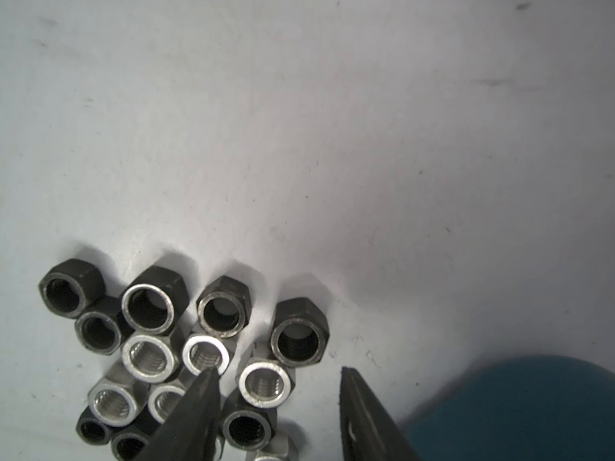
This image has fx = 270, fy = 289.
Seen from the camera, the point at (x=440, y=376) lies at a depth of 13.2 cm.
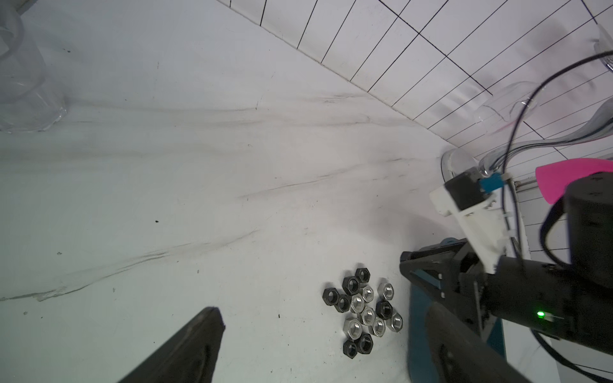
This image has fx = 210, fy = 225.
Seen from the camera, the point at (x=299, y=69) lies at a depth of 41.4 cm.
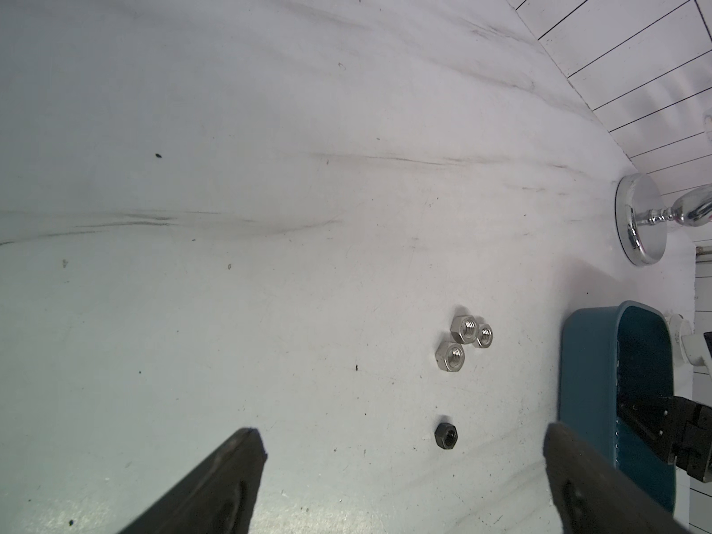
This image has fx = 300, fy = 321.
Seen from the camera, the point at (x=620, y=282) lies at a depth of 43.1 cm.
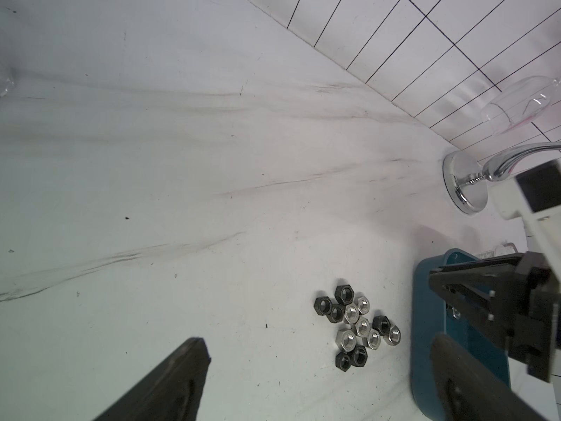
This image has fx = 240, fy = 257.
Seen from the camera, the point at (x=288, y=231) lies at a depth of 31.8 cm.
